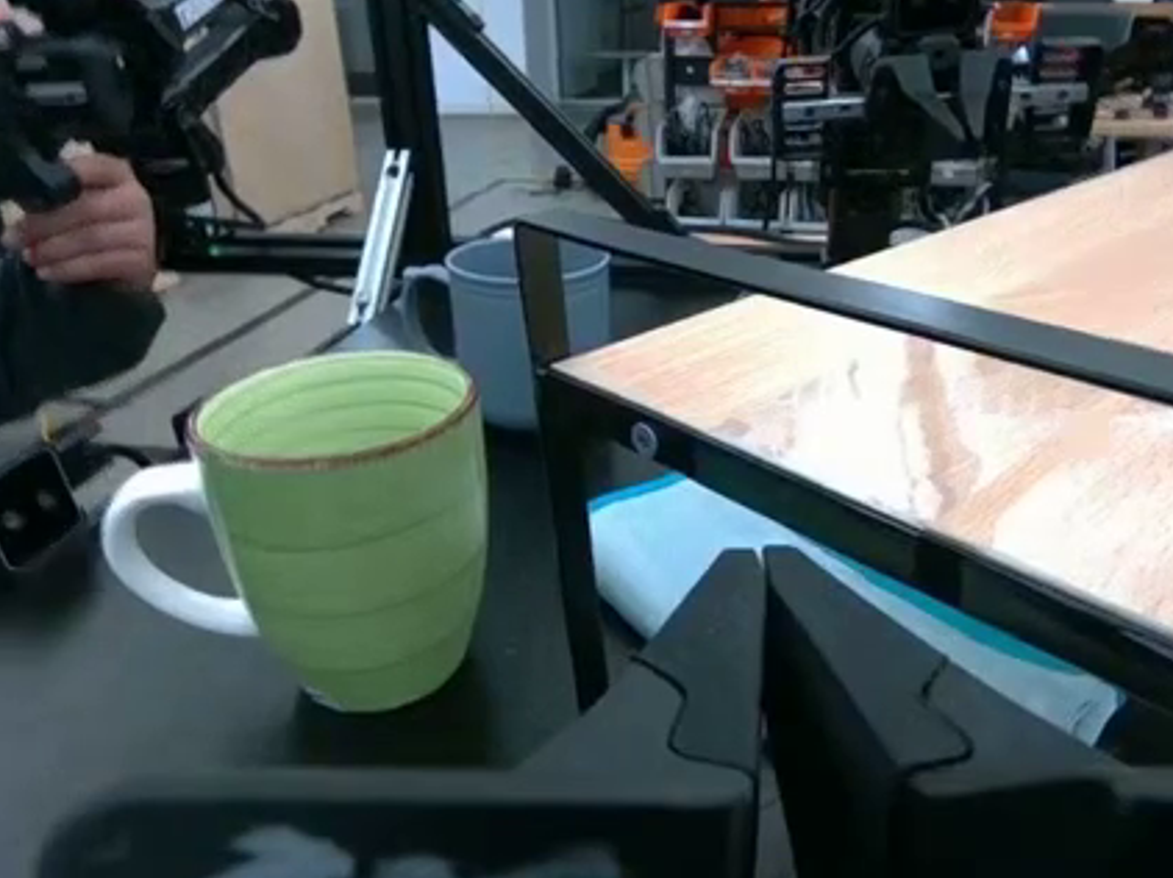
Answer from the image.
Let's figure out how wide the green mug is.
A: 25.8 cm B: 11.8 cm
B
Of the green mug and the shelf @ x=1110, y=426, which has the smaller depth?
A: the shelf B: the green mug
A
Find the distance between the green mug @ x=343, y=565 and the shelf.
A: 41.3 cm B: 157.1 cm C: 80.5 cm D: 21.2 cm
D
